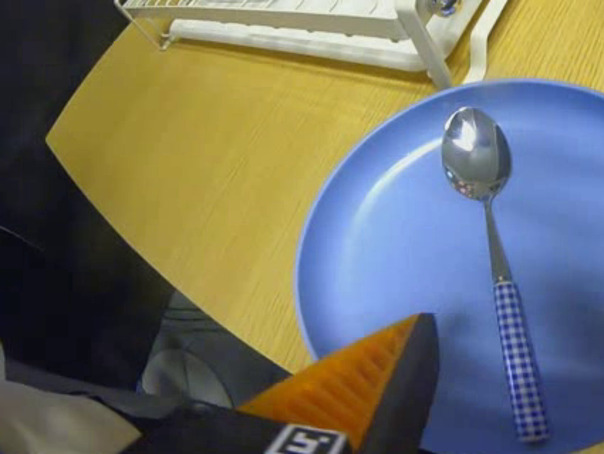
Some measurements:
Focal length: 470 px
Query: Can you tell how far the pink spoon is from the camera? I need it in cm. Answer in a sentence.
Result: I can't see the pink spoon here.
Query: Is there a spoon in this image?
Result: yes
Query: How far into the scene is the surface at <192, 239>, counting from the camera? I need it in cm. Tell me briefly.
Result: Looks like 33.6 centimetres.
Query: I want to know how far the surface at <354, 84> is from the camera. I need it in cm. Tell me briefly.
Result: Depth: 30.1 centimetres.
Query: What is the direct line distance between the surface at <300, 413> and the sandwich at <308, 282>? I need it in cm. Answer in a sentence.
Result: I don't see any sandwich in this image.
